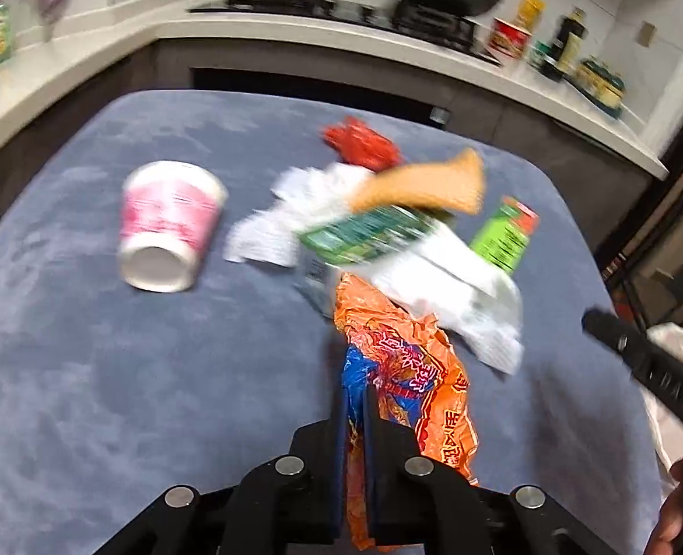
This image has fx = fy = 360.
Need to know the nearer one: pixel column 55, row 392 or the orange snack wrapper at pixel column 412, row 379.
the orange snack wrapper at pixel column 412, row 379
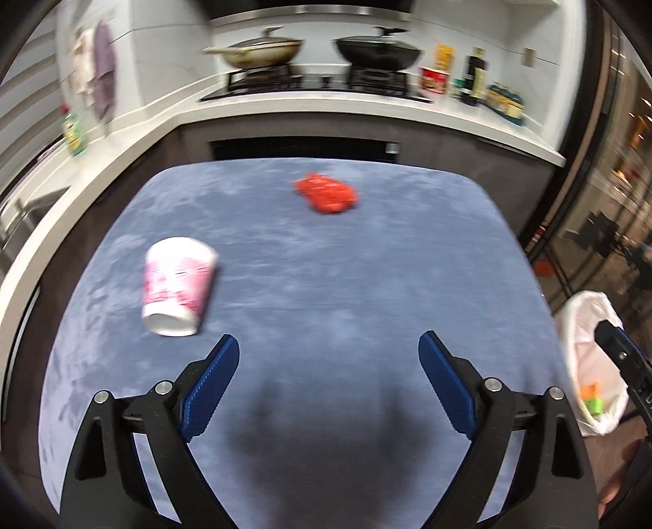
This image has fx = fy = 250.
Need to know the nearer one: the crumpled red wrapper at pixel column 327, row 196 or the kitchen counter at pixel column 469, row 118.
the crumpled red wrapper
